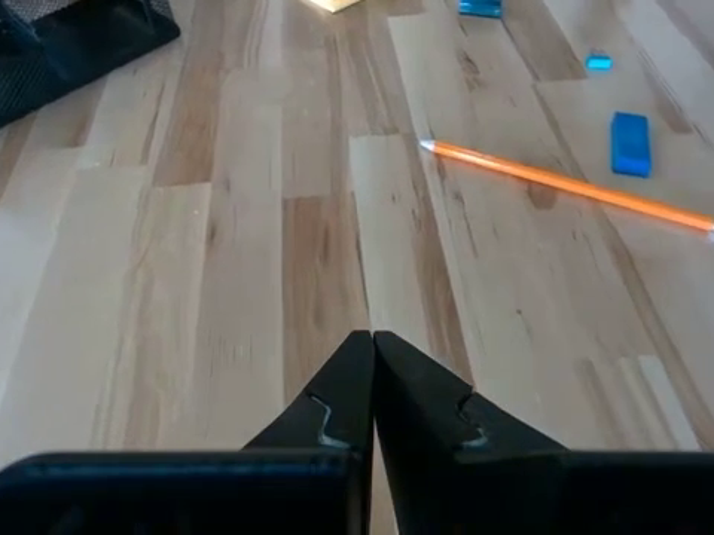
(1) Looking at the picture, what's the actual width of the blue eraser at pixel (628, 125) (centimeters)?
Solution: 2.2 cm
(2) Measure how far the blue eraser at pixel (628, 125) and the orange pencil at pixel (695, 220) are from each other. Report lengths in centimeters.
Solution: 7.7 cm
